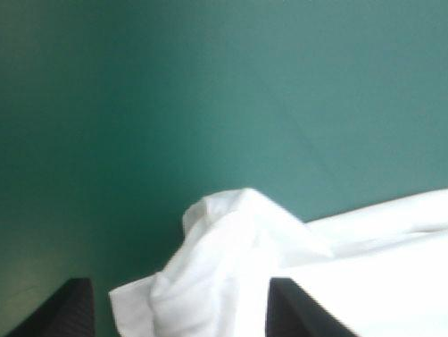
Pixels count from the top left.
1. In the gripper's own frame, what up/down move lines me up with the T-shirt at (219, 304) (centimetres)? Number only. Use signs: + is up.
-6.3
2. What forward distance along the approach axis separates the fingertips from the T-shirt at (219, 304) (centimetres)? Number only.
9.2
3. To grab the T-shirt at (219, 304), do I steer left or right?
right
